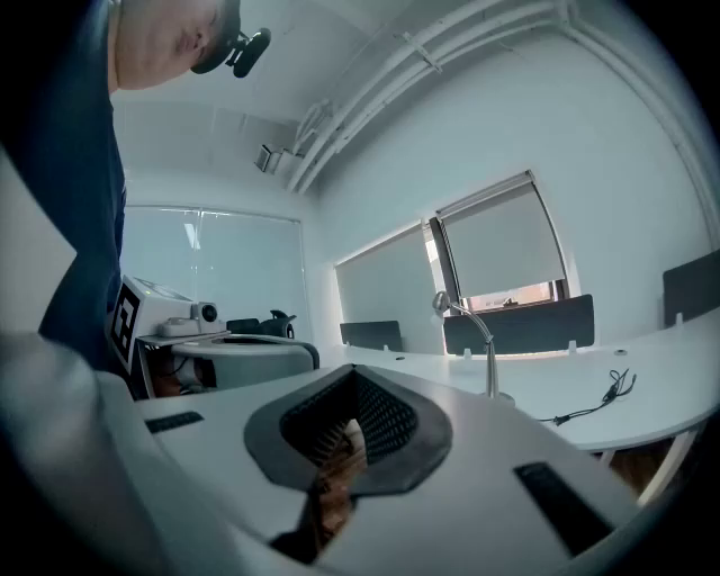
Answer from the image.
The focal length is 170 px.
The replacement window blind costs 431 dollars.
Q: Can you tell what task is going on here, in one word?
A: Unclear
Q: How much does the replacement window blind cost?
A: The replacement window blind costs 431 dollars.
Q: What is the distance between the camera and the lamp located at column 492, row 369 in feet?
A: 1.3 ft
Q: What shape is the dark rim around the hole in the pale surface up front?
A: It is a rounded loop with a gap on the near side.
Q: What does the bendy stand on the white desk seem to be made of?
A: Shiny metal
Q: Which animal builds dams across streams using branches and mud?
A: The beaver
